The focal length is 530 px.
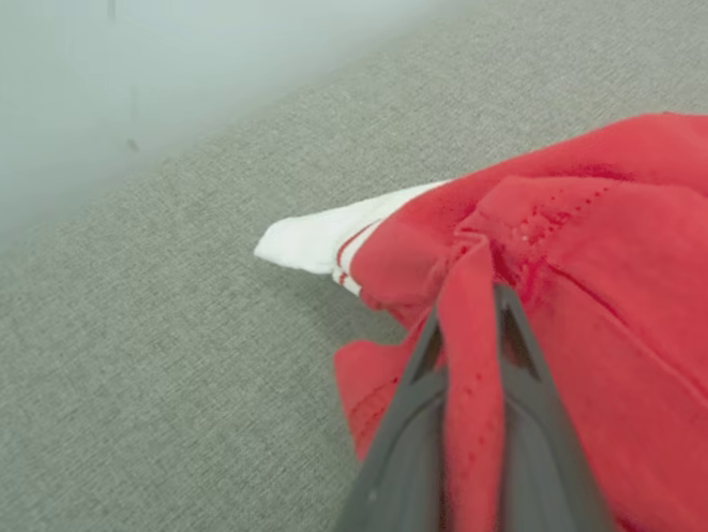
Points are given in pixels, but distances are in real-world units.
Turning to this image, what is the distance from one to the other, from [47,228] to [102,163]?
15.8cm

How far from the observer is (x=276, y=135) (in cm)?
26.9

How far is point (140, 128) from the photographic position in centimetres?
38.8

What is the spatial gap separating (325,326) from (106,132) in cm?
25.8

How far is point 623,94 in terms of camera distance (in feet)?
0.89

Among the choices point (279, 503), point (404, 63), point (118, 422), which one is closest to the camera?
point (279, 503)

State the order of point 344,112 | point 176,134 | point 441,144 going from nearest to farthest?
1. point 441,144
2. point 344,112
3. point 176,134

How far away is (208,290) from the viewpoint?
0.688 ft

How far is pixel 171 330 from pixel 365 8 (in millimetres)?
350

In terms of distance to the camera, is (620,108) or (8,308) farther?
(620,108)

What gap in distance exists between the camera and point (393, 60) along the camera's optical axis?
305mm

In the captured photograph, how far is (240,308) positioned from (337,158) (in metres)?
0.09

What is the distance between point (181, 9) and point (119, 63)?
0.05m

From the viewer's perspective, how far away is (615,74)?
0.927 ft

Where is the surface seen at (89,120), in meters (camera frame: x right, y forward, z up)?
(-0.162, 0.363, 0.091)

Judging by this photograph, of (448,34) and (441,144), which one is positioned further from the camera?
(448,34)

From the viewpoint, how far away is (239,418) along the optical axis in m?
0.17

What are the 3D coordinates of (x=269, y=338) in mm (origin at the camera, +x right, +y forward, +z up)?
(-29, 193, -26)

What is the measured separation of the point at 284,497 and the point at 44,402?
0.09 metres

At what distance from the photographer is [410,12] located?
0.47 metres

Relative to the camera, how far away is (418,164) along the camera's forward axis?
0.799ft

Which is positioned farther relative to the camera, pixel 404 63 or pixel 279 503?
pixel 404 63

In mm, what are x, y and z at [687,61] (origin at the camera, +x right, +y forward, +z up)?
(206, 289, 130)
